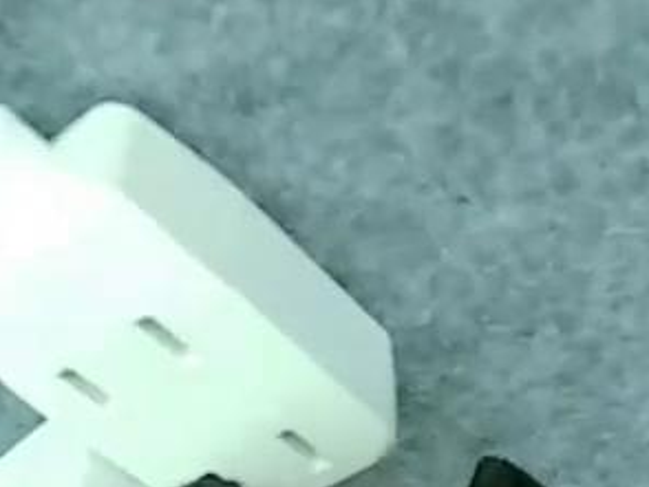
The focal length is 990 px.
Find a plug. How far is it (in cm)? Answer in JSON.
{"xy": [111, 276], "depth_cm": 13.3}
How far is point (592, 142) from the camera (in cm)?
15.6
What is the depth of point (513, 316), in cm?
17.4
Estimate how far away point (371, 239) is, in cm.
16.6
